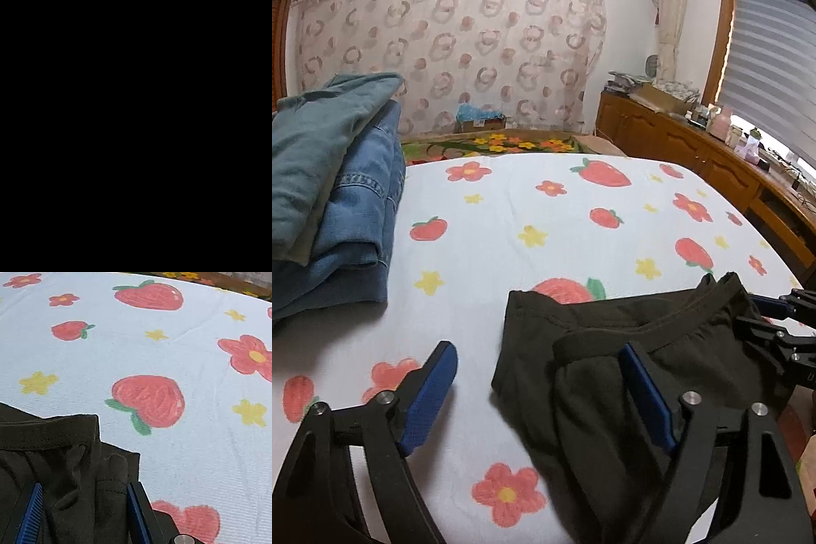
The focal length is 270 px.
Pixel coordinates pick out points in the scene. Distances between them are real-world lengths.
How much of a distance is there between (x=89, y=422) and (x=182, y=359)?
13.1 centimetres

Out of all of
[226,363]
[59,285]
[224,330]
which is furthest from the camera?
[59,285]

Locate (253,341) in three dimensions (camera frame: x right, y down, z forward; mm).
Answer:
(130, -72, 280)

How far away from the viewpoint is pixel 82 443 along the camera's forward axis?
14.2 centimetres

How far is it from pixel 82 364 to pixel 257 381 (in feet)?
0.51

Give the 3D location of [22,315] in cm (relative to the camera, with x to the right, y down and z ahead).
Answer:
(-12.7, -10.8, 29.0)

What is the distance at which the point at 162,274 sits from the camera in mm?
1153

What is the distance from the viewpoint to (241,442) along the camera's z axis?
0.19m

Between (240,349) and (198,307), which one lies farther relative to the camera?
(198,307)

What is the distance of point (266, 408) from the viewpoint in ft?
0.69

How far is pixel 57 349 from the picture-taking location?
0.24m

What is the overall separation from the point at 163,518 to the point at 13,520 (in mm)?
51

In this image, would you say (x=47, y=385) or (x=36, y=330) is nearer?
(x=47, y=385)

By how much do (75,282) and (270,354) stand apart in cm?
27.2

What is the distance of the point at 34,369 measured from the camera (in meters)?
0.22

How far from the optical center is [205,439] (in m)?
0.18

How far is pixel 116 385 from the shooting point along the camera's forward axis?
8.41 inches

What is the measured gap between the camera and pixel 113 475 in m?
0.13

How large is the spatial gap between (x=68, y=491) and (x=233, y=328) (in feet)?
0.84

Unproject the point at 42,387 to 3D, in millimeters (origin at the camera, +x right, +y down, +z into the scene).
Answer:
(-71, -16, 207)

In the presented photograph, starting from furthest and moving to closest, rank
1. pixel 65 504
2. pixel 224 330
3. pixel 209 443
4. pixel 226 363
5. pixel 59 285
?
pixel 59 285 > pixel 224 330 > pixel 226 363 > pixel 209 443 > pixel 65 504

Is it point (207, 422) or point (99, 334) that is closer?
point (207, 422)

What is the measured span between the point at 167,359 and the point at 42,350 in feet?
0.37
